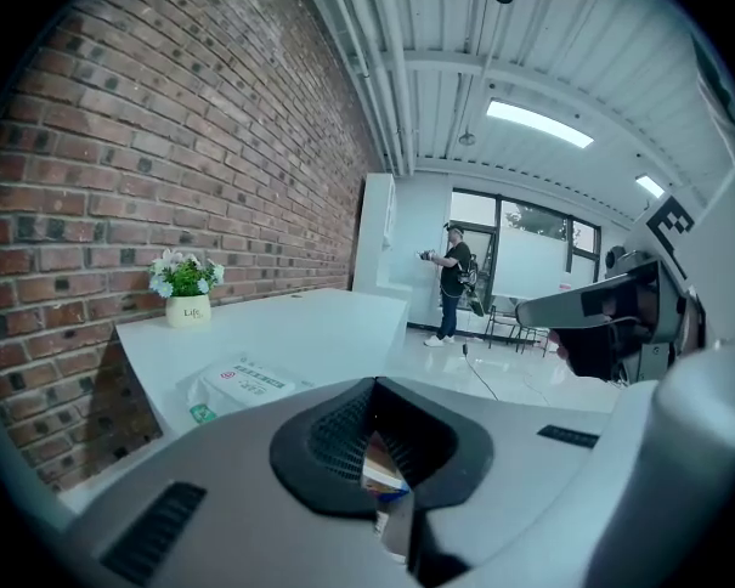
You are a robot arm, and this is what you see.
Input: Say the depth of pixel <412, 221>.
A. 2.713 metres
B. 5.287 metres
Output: A
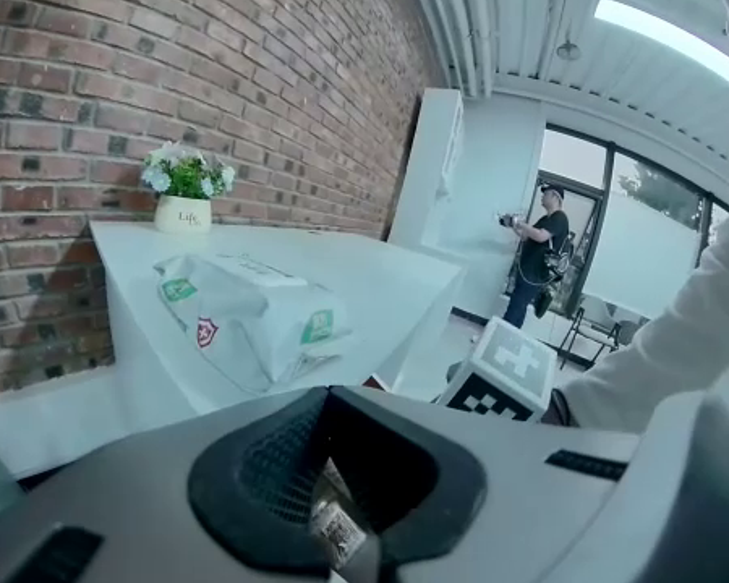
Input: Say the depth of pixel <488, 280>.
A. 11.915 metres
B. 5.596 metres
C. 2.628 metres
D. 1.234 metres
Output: C
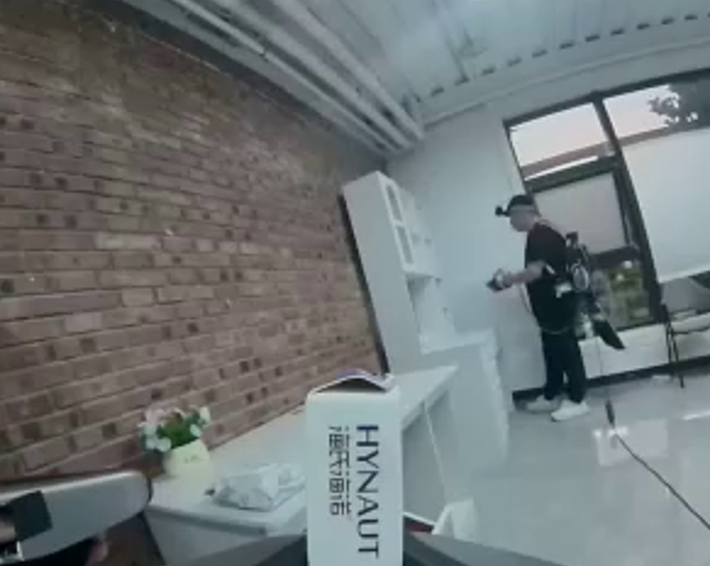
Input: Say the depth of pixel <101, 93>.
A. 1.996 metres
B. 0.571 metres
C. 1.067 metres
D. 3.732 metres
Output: C
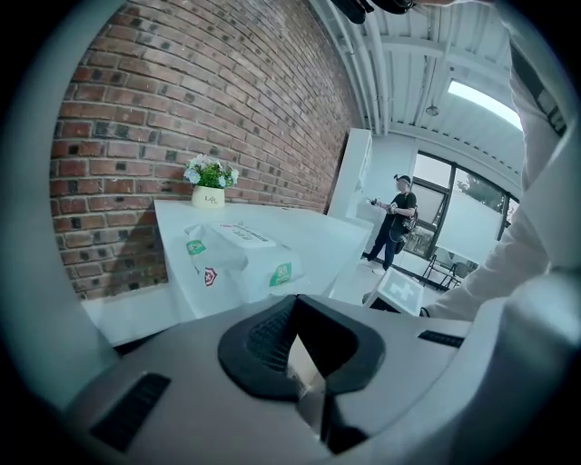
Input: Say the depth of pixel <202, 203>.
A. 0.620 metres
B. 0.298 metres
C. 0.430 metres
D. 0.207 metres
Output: C
